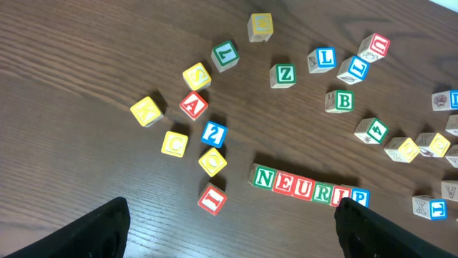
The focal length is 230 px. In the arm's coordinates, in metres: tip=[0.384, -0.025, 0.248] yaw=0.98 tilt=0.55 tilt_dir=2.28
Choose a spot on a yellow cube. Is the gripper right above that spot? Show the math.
Yellow cube: pixel (212, 161)
Going straight down, the gripper lands at: (202, 165)
Gap right in the image ≈ 0.013 m
Gap up in the image ≈ 0.006 m
Image right, in the arm's axes = (cos(yaw), sin(yaw)) = (cos(0.98), sin(0.98)) = (0.557, 0.830)
Image up, in the arm's axes = (-sin(yaw), cos(yaw)) = (-0.830, 0.557)
Move = gap right * image right + gap up * image up = 0.013 * (0.557, 0.830) + 0.006 * (-0.830, 0.557) = (0.002, 0.014) m
Target = tip + move = (0.384, -0.025) + (0.002, 0.014) = (0.386, -0.011) m
Length of the move = sqrt(0.002^2 + 0.014^2) = 0.014 m
Lined up (within 0.02 m)? 0.014 < 0.02, so yes
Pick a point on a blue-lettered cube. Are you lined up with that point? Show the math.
Blue-lettered cube: pixel (352, 74)
Going straight down, the gripper lands at: (202, 165)
Gap right in the image ≈ 0.224 m
Gap up in the image ≈ 0.140 m
Image right, in the arm's axes = (cos(yaw), sin(yaw)) = (cos(0.98), sin(0.98)) = (0.557, 0.830)
Image up, in the arm's axes = (-sin(yaw), cos(yaw)) = (-0.830, 0.557)
Move = gap right * image right + gap up * image up = 0.224 * (0.557, 0.830) + 0.140 * (-0.830, 0.557) = (0.009, 0.264) m
Target = tip + move = (0.384, -0.025) + (0.009, 0.264) = (0.393, 0.239) m
Length of the move = sqrt(0.009^2 + 0.264^2) = 0.264 m
Lined up (within 0.02 m)? 0.264 >= 0.02, so no
